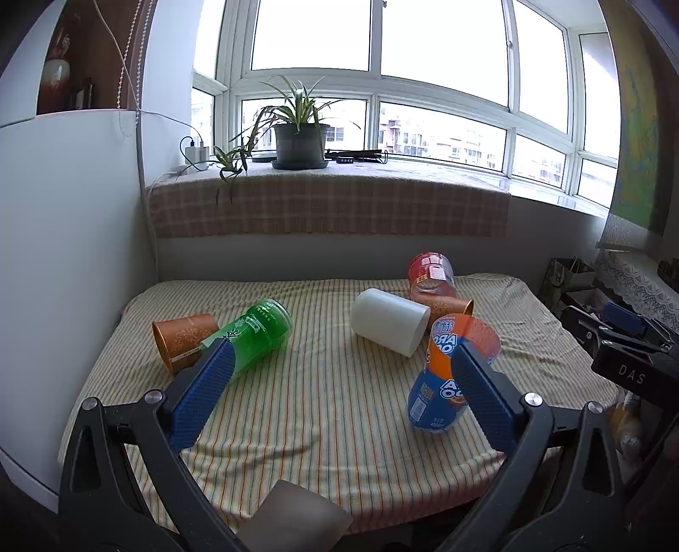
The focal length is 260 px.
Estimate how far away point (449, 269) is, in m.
0.431
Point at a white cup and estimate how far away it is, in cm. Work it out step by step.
Location: (392, 321)
Opposite edges: (379, 343), (396, 296)
Apparent size = √((396 - 379)² + (343 - 296)²) = 50 px
Physical size ≈ 6.7 cm
Depth = focal length · physical size / apparent size = 260 · 6.7 / 50 = 34.8 cm
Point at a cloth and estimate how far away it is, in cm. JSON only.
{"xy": [402, 198], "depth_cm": 56.3}
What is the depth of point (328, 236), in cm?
58.2
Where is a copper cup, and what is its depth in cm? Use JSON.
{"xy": [180, 336], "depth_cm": 26.7}
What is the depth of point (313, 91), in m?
1.032
